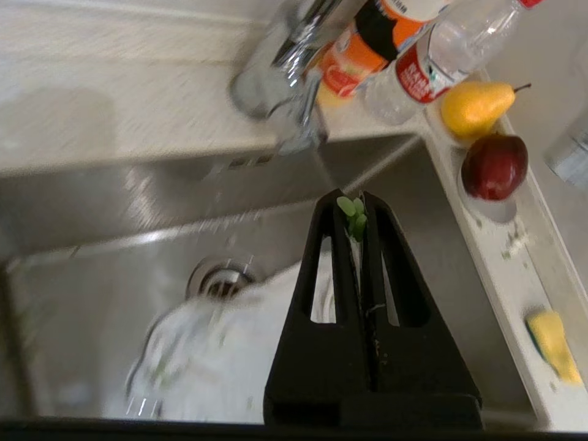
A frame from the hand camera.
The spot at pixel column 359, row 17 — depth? Around 14 inches.
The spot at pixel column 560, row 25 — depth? Around 19 inches.
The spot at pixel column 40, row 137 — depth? Around 12 inches.
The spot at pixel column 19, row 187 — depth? Around 12 inches.
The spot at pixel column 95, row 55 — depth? Around 13 inches.
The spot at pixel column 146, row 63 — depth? Around 14 inches.
